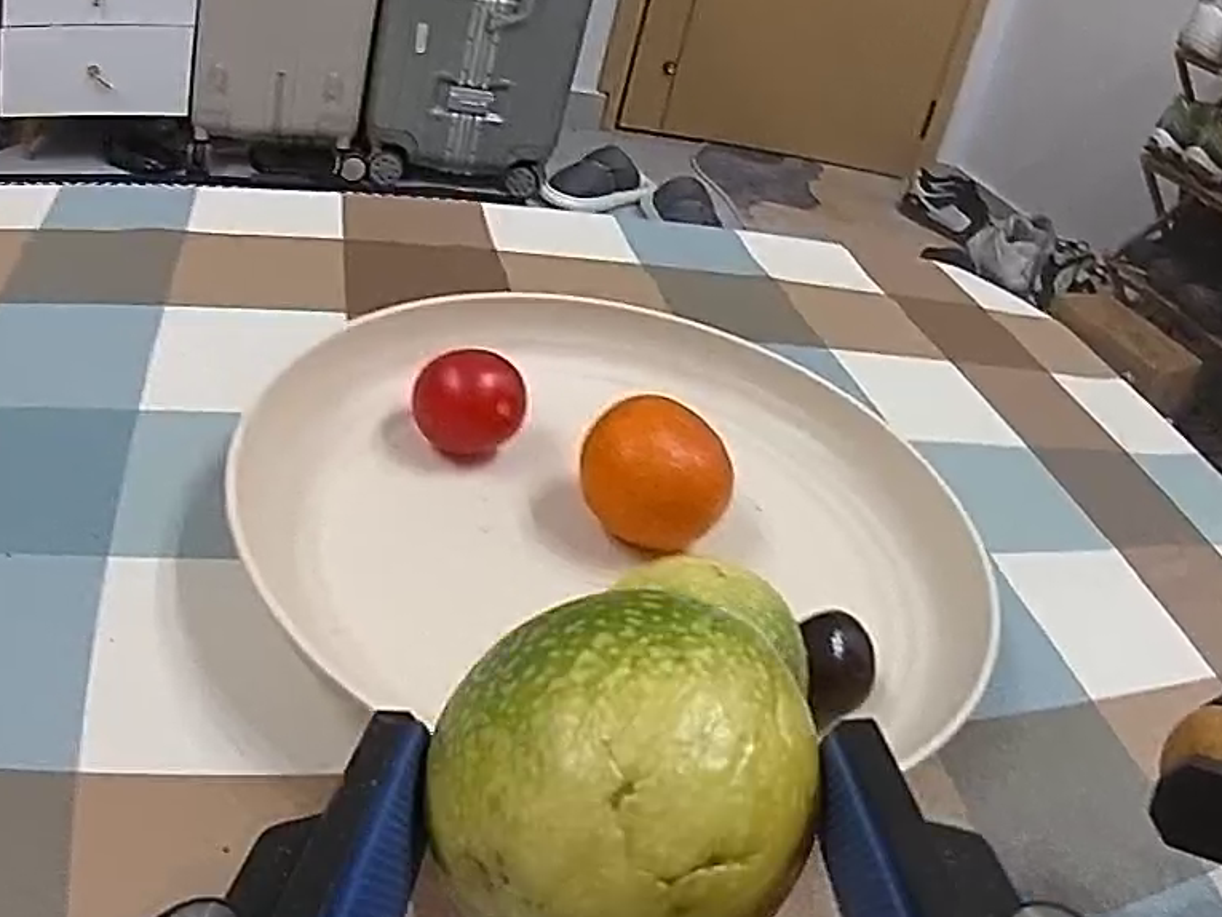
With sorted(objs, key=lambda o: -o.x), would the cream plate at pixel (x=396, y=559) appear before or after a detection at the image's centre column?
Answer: after
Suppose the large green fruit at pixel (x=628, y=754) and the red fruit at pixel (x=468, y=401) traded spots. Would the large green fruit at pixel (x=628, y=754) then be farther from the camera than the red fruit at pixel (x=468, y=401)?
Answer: yes
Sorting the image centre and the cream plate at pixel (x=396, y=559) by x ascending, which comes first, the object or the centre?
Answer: the object
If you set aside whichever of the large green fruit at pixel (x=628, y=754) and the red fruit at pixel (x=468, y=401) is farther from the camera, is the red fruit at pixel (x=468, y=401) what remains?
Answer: no
